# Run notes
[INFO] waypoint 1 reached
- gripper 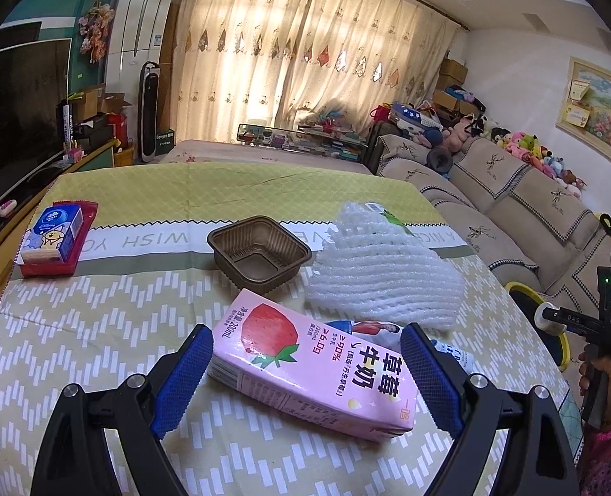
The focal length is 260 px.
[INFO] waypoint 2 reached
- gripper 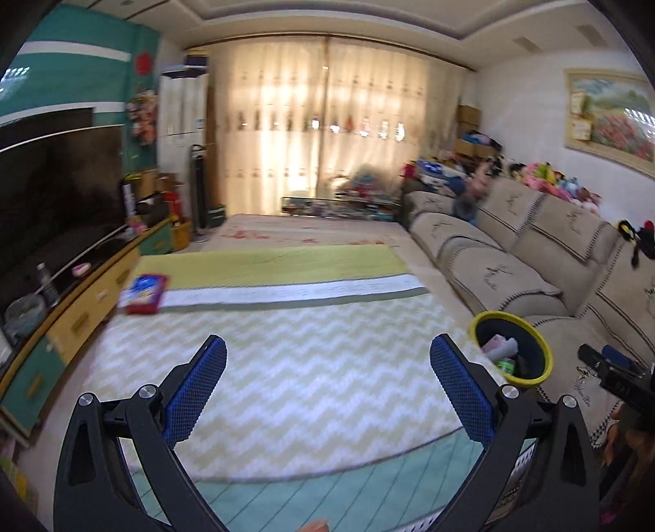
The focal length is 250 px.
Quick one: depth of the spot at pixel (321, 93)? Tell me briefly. The spot at pixel (321, 93) sits about 2.26 metres away.
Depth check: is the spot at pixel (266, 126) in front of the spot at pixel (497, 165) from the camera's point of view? no
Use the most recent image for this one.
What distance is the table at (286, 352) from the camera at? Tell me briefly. Roughly 0.33 metres from the viewpoint.
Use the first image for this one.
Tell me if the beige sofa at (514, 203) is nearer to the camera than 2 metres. yes
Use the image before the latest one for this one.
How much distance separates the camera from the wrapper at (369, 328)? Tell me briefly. Roughly 0.16 metres.
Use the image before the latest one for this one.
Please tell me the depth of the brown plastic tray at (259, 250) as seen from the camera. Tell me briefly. Approximately 0.24 metres.
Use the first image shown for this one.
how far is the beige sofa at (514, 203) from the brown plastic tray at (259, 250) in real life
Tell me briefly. It's about 1.83 metres.
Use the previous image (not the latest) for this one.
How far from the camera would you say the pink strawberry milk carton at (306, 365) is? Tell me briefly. About 0.12 metres from the camera.
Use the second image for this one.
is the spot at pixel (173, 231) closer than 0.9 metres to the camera no
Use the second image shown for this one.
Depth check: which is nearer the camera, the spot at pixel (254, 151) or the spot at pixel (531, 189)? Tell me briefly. The spot at pixel (531, 189), it seems.
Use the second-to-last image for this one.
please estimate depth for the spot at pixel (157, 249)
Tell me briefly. Depth: 0.20 metres.
